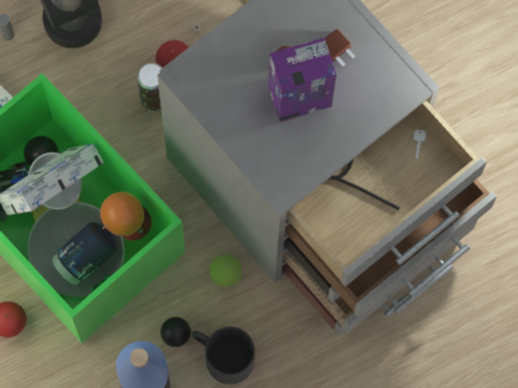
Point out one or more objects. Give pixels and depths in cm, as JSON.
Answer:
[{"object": "ball", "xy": [176, 331], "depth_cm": 358.9}]

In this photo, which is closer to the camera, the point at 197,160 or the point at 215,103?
the point at 215,103

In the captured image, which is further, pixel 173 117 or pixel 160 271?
pixel 160 271

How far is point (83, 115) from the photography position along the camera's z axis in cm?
376.3

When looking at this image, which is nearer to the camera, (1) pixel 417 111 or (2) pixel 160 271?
(1) pixel 417 111

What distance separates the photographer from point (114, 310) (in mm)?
3629

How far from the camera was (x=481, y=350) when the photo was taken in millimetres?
3642

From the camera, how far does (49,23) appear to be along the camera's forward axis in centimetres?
377.7

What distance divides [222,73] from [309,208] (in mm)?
274

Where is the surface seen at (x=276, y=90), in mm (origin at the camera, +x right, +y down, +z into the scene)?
(28, -169, 3179)

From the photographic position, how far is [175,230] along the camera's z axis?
3493 millimetres

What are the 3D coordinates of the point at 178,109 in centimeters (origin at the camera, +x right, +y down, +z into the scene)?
(-13.7, -14.4, 333.3)

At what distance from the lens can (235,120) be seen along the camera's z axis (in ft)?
10.71

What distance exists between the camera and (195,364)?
3.63 metres

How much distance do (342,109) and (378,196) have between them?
6.48 inches

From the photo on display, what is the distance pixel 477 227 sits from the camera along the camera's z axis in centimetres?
370.8

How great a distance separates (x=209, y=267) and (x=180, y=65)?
1.739 feet

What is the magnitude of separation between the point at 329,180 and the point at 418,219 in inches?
7.05
